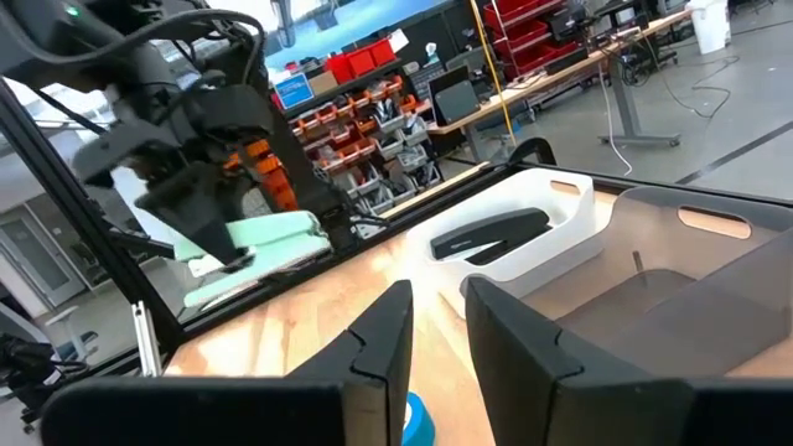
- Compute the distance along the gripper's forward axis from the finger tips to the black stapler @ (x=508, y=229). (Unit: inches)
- 14.5 inches
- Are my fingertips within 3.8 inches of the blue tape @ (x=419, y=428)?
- no
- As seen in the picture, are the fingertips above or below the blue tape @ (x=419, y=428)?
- above
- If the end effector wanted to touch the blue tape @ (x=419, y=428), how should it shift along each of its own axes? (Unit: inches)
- right 0.2 inches, down 7.5 inches and forward 5.2 inches
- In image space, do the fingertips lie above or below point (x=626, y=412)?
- above
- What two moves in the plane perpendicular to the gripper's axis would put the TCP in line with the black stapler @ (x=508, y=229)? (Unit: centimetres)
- right 12.4 centimetres and down 12.3 centimetres
